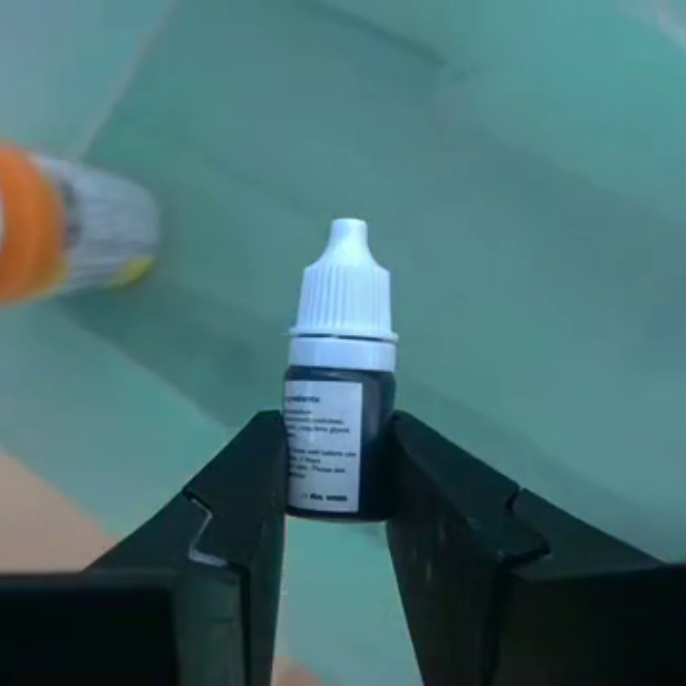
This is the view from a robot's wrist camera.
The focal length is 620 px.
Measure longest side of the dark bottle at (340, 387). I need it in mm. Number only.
48
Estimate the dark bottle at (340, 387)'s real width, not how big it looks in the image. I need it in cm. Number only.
1.7
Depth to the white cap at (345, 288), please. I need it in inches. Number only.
3.8
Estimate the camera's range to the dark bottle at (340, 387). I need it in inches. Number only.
3.7
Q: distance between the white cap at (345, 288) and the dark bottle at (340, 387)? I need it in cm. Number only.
1.6
